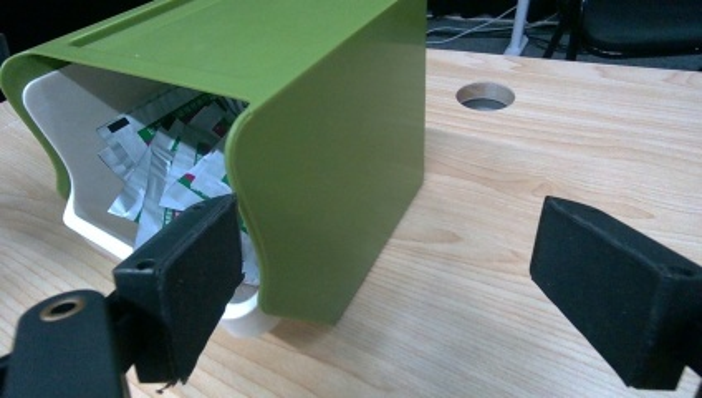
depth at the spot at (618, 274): 6.8 centimeters
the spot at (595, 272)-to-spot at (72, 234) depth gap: 18.5 centimeters
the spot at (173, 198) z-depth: 15.3 centimeters
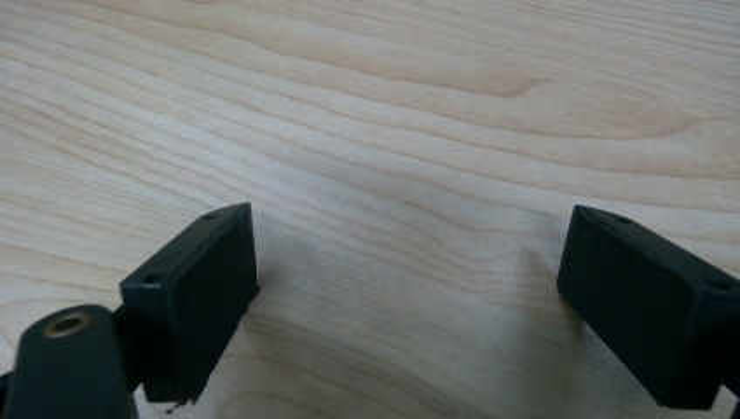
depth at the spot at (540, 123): 12.6 centimeters
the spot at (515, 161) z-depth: 11.9 centimeters
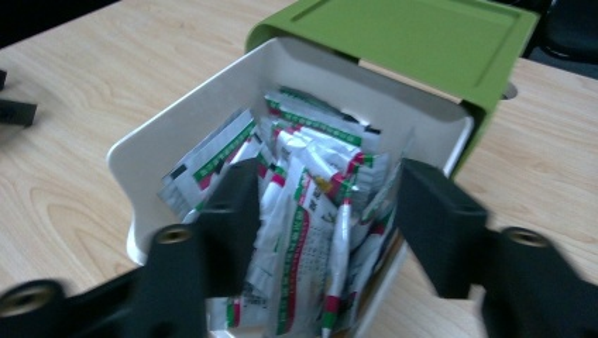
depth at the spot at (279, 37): 19.6 centimeters
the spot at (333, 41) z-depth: 17.3 centimeters
